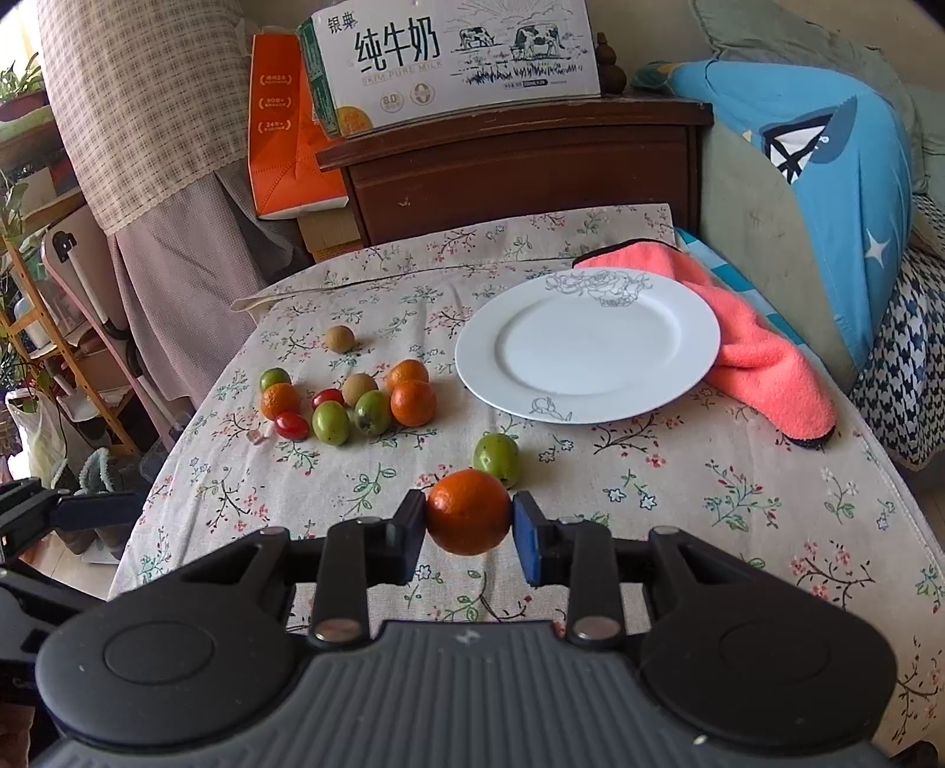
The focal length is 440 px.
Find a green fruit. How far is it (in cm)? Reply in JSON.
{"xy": [496, 456], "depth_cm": 24.0}
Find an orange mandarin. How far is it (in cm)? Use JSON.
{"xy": [469, 511], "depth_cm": 12.9}
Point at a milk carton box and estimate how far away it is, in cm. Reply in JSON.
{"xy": [448, 59], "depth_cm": 43.1}
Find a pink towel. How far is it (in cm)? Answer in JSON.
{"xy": [762, 360], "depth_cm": 24.8}
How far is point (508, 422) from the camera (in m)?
0.287
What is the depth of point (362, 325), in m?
0.436
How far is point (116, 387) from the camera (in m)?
0.791
